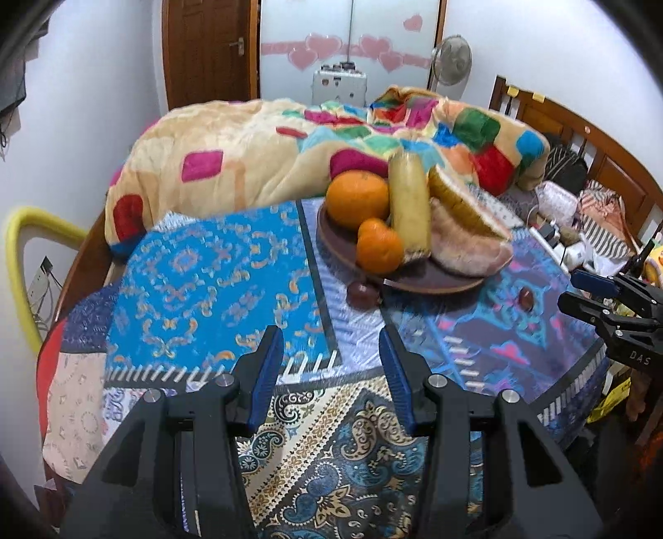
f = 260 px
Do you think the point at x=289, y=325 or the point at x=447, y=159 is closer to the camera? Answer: point at x=289, y=325
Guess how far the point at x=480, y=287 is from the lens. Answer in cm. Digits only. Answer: 21.3
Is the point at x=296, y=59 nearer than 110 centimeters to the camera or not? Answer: no
